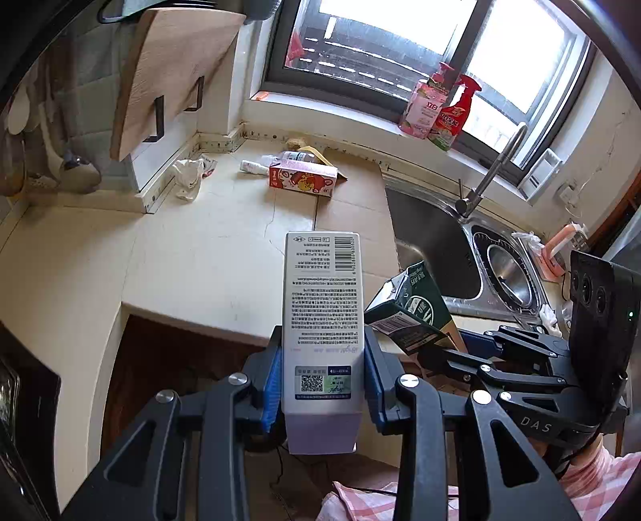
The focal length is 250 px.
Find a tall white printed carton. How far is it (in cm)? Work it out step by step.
Position in the image: (322, 320)
Endpoints: (280, 342), (364, 343)
Size in the image = sqrt((364 - 280)^2 + (343 - 342)^2) = 84 px
Physical size ≈ 3.6 cm
Depth = focal length * physical size / size in the image = 250 * 3.6 / 84 = 10.7 cm
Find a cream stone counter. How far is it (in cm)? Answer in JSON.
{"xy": [200, 260], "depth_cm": 35.7}
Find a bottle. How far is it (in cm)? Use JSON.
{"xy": [254, 166], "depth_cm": 49.4}
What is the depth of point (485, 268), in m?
0.557
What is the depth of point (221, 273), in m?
0.354
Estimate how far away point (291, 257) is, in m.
0.114
